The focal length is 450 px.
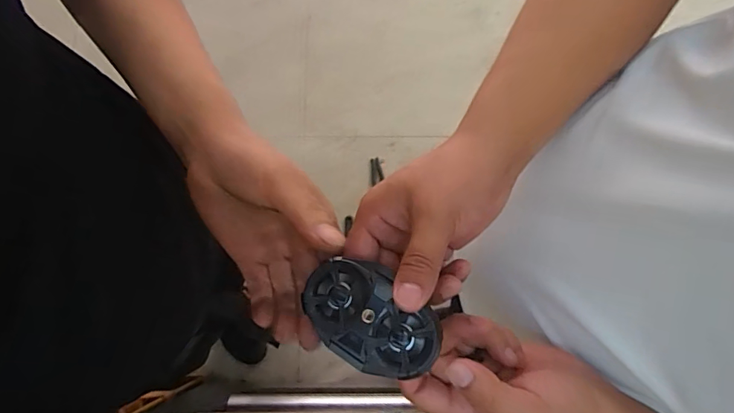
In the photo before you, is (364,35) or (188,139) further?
(364,35)

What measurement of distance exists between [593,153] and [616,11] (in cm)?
9.2

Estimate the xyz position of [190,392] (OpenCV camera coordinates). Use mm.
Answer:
(-441, 463, 1125)

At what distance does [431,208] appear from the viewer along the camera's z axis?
0.875ft

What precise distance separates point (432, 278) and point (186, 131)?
0.625 ft

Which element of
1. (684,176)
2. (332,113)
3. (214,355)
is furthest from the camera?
(332,113)

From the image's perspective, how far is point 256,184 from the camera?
10.97 inches

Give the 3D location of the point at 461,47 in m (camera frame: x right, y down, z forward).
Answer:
(0.335, -0.564, 1.600)

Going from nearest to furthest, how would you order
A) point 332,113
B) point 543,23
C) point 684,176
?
point 684,176 < point 543,23 < point 332,113

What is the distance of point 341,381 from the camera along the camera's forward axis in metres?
1.29

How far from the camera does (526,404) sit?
10.24 inches

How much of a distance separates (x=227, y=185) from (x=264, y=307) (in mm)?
84

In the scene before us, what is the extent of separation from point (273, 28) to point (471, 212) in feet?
5.05

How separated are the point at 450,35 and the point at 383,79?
303mm

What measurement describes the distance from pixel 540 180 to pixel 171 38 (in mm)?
290

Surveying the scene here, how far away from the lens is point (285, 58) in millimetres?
1591

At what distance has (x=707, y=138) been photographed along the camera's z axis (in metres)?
0.24

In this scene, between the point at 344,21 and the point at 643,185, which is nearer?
the point at 643,185

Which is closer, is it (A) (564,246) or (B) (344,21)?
(A) (564,246)

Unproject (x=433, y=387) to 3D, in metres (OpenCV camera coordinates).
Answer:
(0.044, 0.122, 0.303)

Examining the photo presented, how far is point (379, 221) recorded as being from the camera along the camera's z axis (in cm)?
29.1

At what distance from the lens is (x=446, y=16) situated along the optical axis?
1.64m

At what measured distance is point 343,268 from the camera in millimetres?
274
